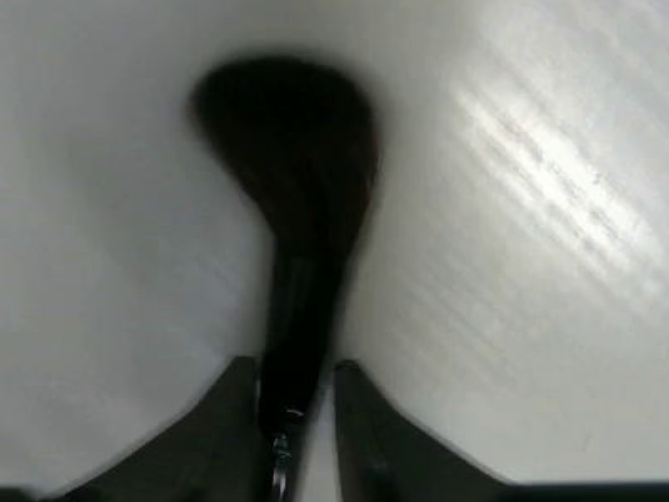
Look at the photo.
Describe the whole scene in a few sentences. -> A dark, brush-shaped object with a wide rounded end and a narrower handle is seen against a pale, shiny surface. Its handle runs down between two dark gripper fingers at the bottom of the view. The image is somewhat blurry, and bright light reflects off the surface on the right.
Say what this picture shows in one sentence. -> A blurry close-up shows a dark brush-like object between two gripper fingers, against a pale, glossy surface.
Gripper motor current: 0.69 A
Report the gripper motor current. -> 0.69 A
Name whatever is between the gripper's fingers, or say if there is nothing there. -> A dark, brush-like object
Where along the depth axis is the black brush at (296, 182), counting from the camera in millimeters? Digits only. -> 131
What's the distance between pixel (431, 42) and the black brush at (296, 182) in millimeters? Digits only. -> 36
